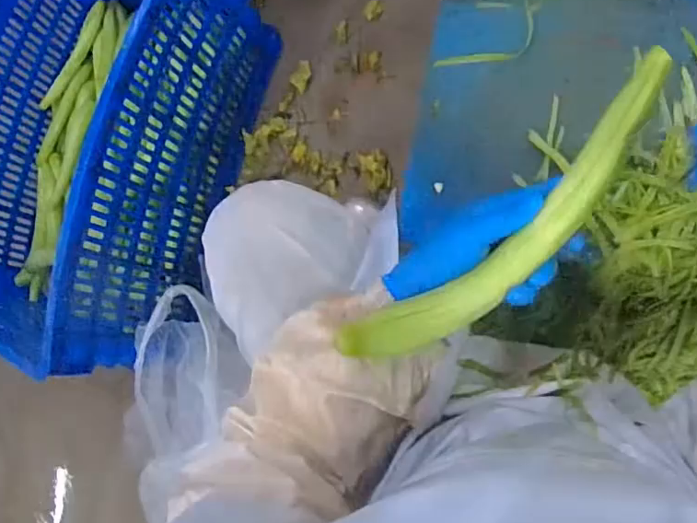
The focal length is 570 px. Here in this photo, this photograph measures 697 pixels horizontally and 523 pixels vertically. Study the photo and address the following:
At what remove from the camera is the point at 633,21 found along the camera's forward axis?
0.559 meters

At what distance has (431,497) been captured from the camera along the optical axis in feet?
0.961

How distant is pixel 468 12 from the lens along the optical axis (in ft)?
2.031

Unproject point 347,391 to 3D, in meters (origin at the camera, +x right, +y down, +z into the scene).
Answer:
(-0.004, 0.089, 0.392)

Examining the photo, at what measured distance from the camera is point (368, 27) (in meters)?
1.033

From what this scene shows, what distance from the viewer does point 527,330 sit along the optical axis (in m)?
0.838

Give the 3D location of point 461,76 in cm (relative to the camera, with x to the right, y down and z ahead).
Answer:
(12.1, -20.8, 61.1)

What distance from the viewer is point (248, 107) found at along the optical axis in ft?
3.502

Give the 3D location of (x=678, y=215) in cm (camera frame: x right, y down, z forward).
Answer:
(34.3, -4.7, 51.8)

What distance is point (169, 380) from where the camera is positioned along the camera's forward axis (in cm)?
88.5

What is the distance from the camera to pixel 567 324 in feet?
2.609

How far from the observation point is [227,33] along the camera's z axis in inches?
36.76

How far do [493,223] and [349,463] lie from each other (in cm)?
20.6
